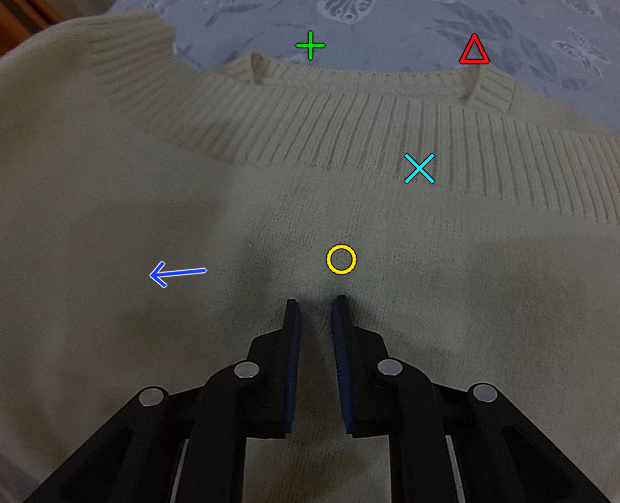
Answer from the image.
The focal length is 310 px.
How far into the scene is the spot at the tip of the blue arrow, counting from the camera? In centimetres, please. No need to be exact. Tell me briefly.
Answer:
That's 13 cm.
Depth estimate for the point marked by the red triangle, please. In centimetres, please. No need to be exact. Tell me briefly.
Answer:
Its depth is about 17 cm.
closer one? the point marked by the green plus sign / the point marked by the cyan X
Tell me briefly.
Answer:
The point marked by the cyan X is in front.
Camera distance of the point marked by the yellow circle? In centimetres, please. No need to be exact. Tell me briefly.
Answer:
The camera is 13 cm from the point marked by the yellow circle.
